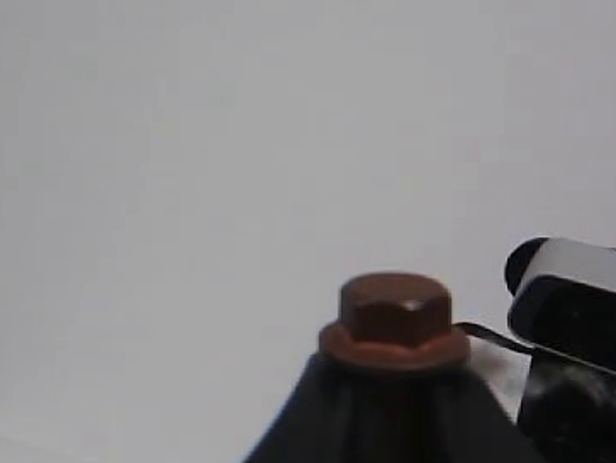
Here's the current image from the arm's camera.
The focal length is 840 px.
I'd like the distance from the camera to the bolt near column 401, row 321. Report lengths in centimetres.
10.6
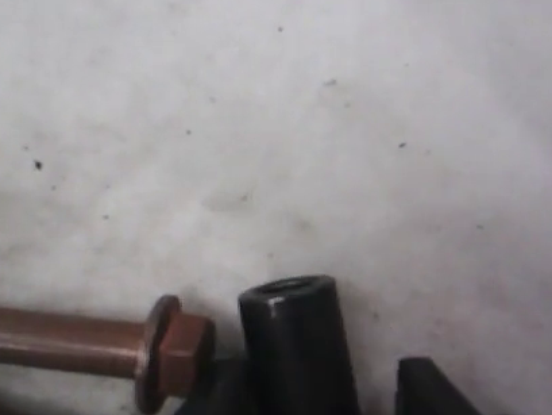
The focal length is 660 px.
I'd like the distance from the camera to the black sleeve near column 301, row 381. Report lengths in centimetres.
11.0
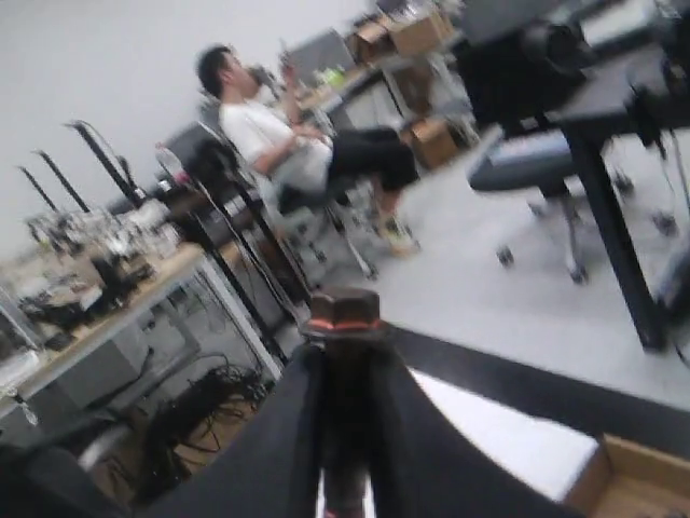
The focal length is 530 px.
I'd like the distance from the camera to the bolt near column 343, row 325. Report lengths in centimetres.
10.9
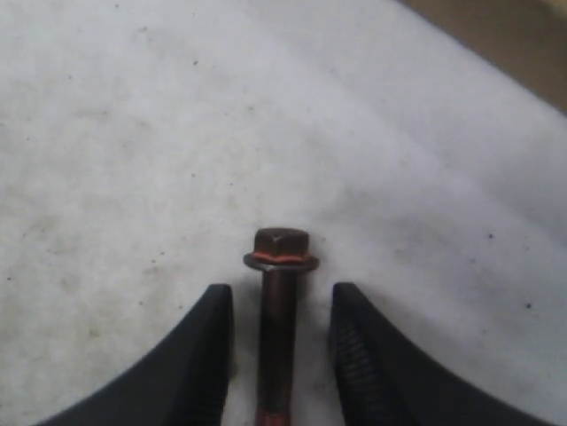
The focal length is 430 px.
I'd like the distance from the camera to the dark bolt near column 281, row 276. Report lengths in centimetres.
11.3
